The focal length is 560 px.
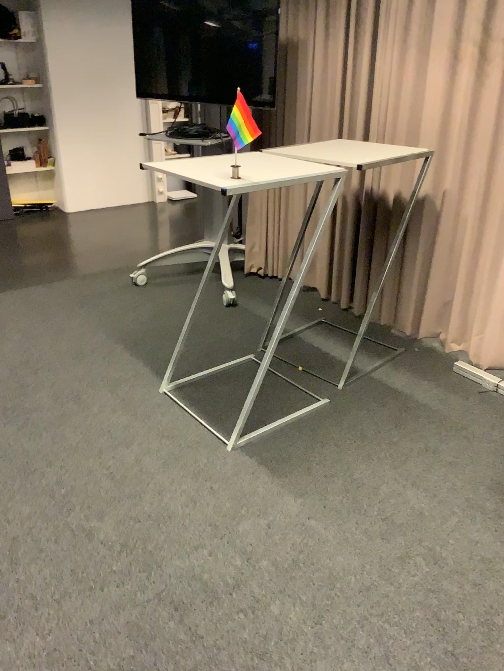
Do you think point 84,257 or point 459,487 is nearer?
point 459,487

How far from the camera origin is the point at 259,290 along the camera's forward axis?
4.06 meters

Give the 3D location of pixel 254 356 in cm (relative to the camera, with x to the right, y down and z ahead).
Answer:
(2, 15, 287)

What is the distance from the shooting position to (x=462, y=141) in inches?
109

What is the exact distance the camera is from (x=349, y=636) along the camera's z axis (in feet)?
5.22

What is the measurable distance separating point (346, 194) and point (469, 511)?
197 cm

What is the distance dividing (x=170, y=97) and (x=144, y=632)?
317 cm

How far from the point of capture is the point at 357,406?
2670 millimetres

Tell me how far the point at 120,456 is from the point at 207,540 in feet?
1.96

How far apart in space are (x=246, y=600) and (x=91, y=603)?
0.47 m

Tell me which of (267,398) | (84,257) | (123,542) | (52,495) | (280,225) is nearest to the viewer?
(123,542)

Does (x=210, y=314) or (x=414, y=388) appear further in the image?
(x=210, y=314)

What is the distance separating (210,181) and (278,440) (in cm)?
112

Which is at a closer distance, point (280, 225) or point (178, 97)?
point (178, 97)

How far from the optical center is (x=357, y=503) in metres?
2.07

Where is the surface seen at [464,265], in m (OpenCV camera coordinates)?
(1.11, -0.33, 2.91)

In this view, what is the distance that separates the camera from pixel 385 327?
3.35 m

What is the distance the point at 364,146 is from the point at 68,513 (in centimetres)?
211

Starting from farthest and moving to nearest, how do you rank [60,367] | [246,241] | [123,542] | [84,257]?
[84,257]
[246,241]
[60,367]
[123,542]

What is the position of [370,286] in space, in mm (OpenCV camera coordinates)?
(599, -214, 2812)

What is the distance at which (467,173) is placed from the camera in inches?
110

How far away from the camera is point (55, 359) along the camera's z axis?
3039mm

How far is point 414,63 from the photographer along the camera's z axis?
284 cm
